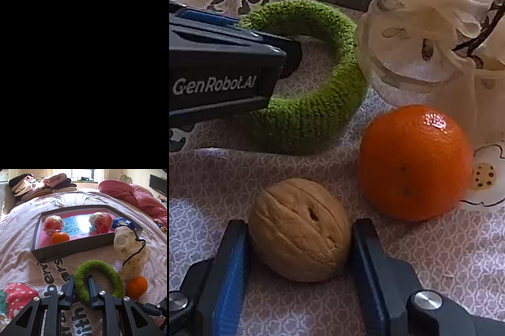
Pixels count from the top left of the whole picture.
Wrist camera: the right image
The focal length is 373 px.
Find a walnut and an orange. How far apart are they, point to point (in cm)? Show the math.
Walnut: pixel (300, 229), depth ≈ 10.6 cm
Orange: pixel (415, 163), depth ≈ 11.3 cm
Gap in the image plane ≈ 4.1 cm
Depth gap = 11.3 − 10.6 = 0.7 cm
Distance = √(gap in the image plane² + depth gap²) = √(4.1² + 0.7²) = 4.2 cm
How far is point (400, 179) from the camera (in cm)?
11.5
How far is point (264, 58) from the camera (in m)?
0.090
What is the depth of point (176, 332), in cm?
6.9
